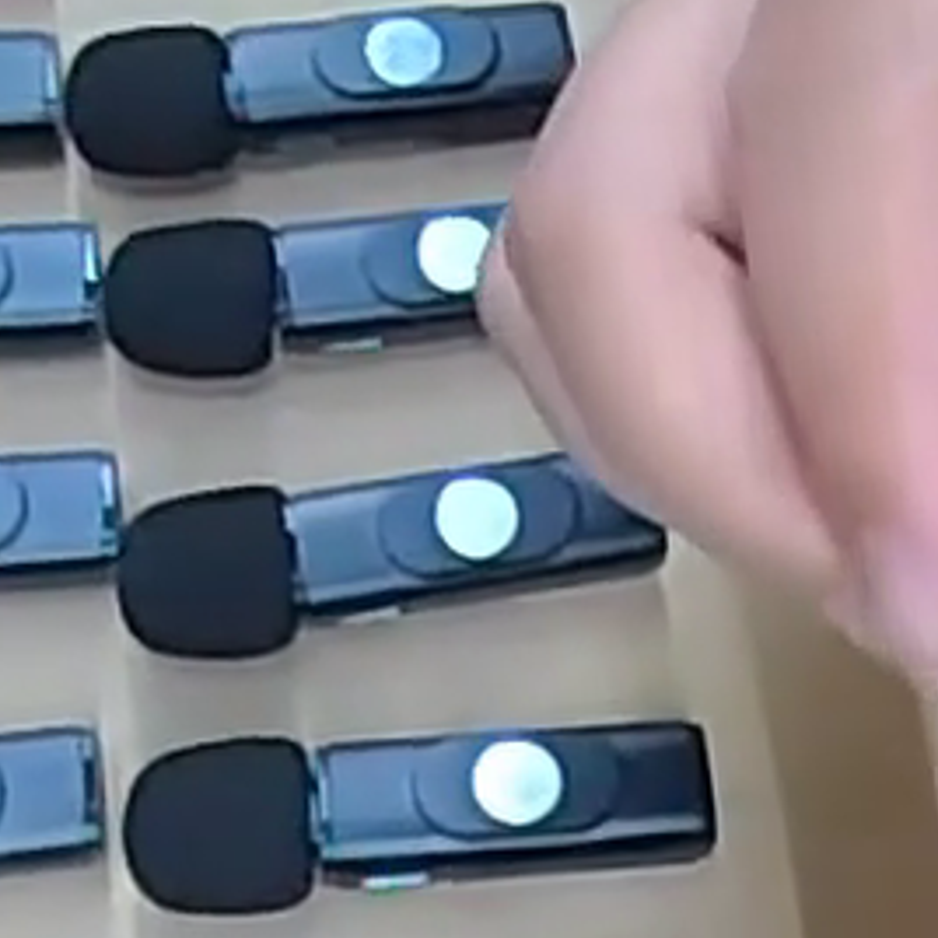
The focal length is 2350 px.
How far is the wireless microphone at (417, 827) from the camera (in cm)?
27.1
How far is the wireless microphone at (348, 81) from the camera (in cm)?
31.0
